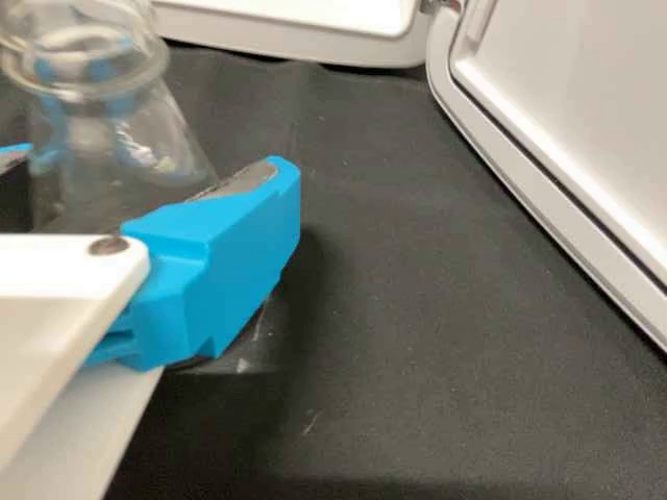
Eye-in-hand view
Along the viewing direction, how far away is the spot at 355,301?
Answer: 20.5 cm
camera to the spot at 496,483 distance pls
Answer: 16.2 cm
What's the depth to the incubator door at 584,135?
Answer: 21.7 cm
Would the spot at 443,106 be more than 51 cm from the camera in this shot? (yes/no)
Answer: no
